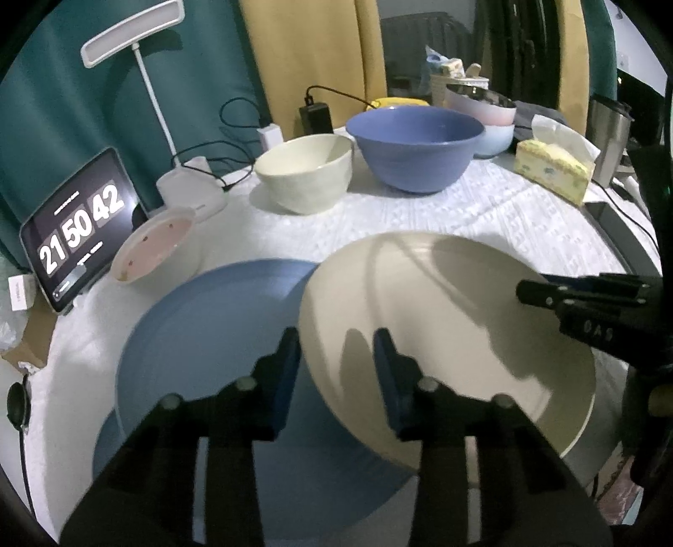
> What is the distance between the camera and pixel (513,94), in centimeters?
67.9 centimeters
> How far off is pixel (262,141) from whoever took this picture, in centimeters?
34.9 centimeters
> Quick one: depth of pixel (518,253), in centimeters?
20.5 centimeters
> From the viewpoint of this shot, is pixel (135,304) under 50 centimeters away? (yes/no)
yes
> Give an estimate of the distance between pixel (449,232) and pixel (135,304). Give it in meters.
0.365 meters
